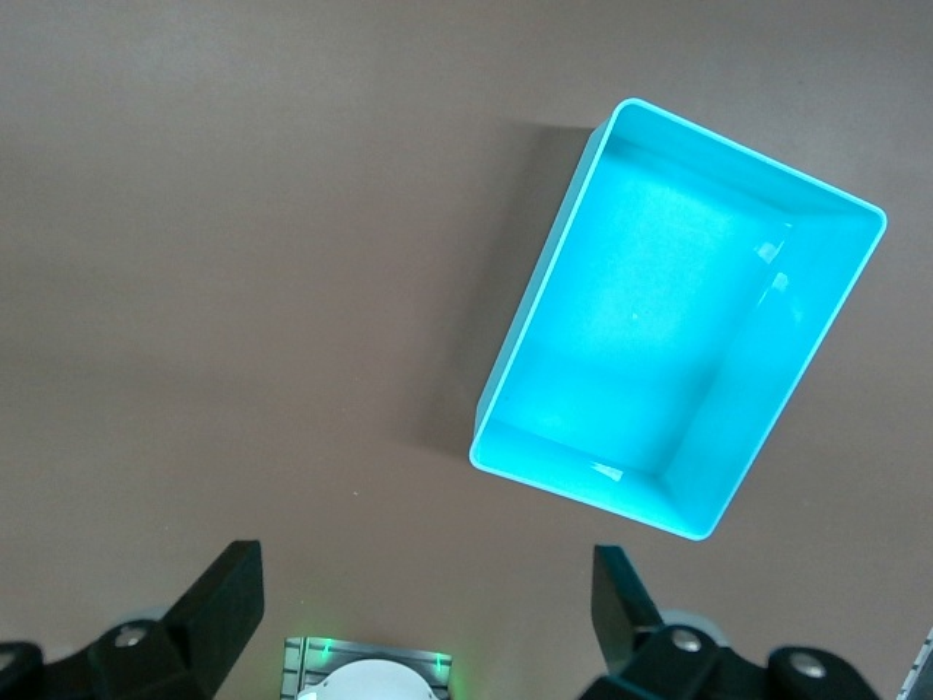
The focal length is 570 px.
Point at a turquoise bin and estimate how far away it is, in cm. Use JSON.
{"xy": [697, 270], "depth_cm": 54.7}
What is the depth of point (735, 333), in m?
0.56
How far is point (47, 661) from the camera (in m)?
0.65
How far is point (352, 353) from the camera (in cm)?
56.1
